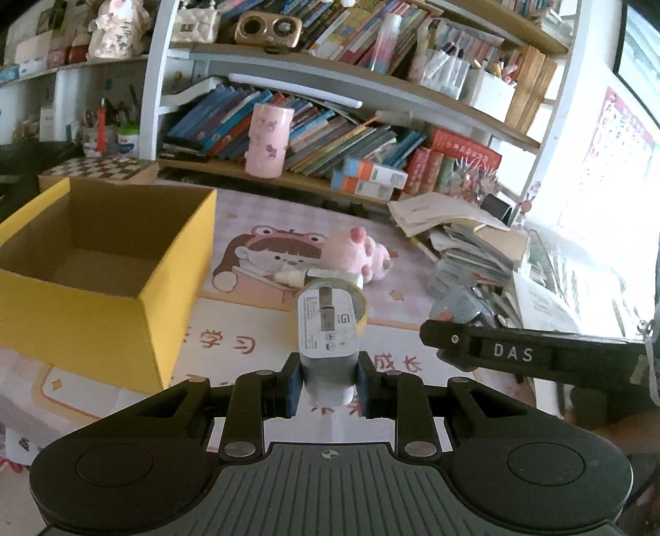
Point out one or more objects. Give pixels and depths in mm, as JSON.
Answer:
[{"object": "white charger", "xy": [328, 326], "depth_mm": 116}, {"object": "yellow box", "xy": [103, 297], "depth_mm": 165}]

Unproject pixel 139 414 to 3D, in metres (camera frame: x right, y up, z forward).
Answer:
(-0.053, -0.036, 0.067)

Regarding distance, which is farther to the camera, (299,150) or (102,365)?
(299,150)

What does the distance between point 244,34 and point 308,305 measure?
2.148 feet

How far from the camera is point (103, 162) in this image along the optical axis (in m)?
0.533

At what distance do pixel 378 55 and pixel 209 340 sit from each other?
2.127 ft

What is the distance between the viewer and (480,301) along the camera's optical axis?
21.3 cm

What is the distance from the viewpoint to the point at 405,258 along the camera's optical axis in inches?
23.03

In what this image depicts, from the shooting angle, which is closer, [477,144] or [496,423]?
[496,423]

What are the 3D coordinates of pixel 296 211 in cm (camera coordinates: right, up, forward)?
(-7.4, 15.4, 63.8)

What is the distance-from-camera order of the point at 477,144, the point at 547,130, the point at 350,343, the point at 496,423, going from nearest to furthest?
1. the point at 496,423
2. the point at 350,343
3. the point at 547,130
4. the point at 477,144

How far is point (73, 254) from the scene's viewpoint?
13.45 inches

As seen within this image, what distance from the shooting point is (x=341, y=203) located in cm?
79.5

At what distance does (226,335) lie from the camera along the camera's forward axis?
32.3 cm

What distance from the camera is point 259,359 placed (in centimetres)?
31.1

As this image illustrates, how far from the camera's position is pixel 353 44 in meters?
0.544

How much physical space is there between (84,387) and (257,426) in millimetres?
269

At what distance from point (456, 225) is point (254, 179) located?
17.48 inches
